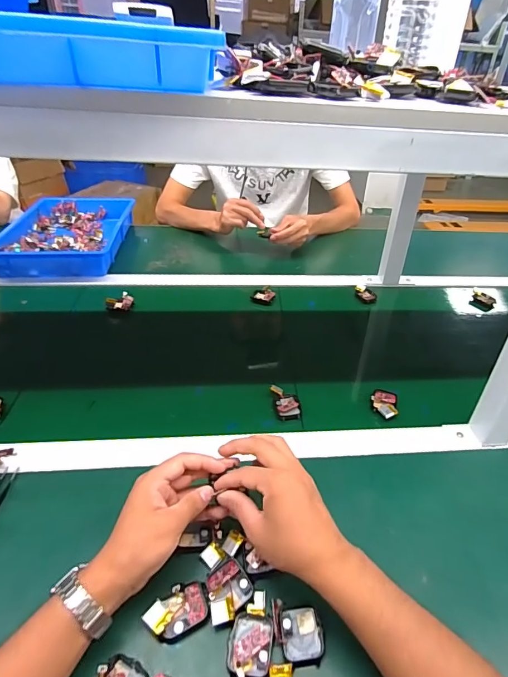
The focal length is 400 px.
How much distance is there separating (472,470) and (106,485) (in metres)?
0.465

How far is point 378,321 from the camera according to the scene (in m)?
0.946

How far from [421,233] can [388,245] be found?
171.9cm

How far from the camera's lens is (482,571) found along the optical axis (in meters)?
0.432

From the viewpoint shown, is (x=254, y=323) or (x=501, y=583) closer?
(x=501, y=583)

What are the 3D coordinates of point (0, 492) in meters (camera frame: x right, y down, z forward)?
(-0.281, 0.168, 0.492)

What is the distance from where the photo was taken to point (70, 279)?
2.782ft

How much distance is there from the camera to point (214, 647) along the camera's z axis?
38.9 centimetres

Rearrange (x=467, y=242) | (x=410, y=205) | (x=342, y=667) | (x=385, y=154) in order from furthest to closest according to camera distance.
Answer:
1. (x=467, y=242)
2. (x=410, y=205)
3. (x=342, y=667)
4. (x=385, y=154)

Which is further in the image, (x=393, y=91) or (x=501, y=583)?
(x=501, y=583)

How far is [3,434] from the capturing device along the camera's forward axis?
562 mm

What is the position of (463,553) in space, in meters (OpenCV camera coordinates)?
(0.229, 0.231, 0.445)

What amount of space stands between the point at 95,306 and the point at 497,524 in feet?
2.350

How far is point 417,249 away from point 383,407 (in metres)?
2.049

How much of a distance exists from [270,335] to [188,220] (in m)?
0.477

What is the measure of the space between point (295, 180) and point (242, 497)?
942 millimetres

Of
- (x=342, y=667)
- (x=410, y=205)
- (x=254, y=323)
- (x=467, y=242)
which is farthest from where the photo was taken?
(x=467, y=242)

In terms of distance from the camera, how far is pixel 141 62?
0.284m

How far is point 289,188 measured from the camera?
1.130 meters

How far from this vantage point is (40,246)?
0.916 m

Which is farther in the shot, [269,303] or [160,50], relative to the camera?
[269,303]

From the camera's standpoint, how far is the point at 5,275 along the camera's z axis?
2.759ft

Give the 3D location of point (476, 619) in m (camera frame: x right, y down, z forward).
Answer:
(0.214, 0.267, 0.398)
